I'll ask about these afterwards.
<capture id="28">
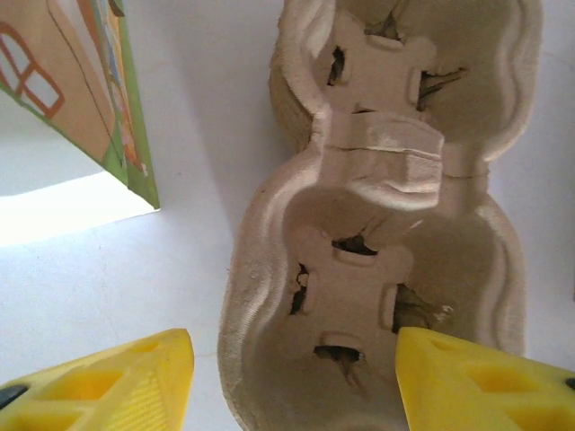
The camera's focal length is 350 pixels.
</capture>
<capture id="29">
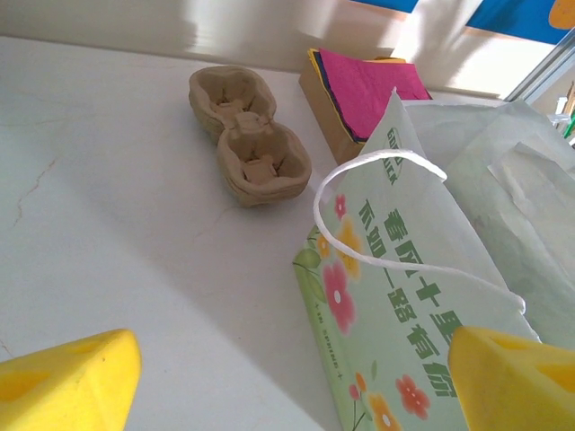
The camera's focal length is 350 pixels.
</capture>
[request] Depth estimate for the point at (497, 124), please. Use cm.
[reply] about 27.5 centimetres
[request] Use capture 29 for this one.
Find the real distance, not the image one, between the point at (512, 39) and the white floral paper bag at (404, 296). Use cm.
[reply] about 74.8 centimetres
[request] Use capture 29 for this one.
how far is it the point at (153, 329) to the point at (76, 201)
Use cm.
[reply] about 17.3 centimetres
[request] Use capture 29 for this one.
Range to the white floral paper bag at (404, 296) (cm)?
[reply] about 22.5 centimetres
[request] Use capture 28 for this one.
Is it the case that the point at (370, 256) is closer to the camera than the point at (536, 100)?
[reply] yes
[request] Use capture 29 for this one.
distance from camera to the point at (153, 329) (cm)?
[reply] about 34.9 centimetres
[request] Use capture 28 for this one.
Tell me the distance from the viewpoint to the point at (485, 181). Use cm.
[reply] about 13.6 centimetres
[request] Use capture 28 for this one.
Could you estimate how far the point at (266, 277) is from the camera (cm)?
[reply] about 11.4 centimetres
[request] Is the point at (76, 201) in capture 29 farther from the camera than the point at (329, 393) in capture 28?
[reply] yes
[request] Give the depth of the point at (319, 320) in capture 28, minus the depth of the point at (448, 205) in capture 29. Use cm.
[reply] -3.3 centimetres
